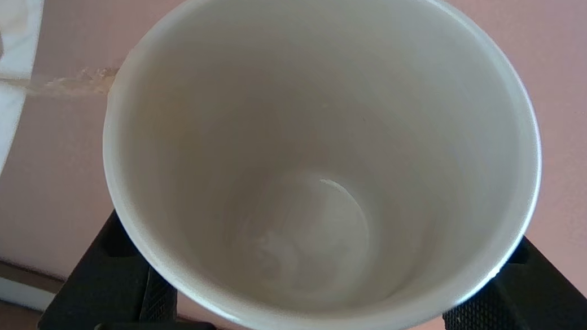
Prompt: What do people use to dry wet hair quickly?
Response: A hair dryer

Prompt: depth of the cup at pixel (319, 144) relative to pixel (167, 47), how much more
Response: 2.1 inches

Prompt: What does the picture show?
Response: A close view looking down into a pale, empty cup over a pinkish surface, with black gripper parts at the lower corners.

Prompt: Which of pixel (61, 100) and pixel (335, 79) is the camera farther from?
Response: pixel (61, 100)

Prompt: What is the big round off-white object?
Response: It is a cup, seen from above.

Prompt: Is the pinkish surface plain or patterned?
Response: Mostly plain

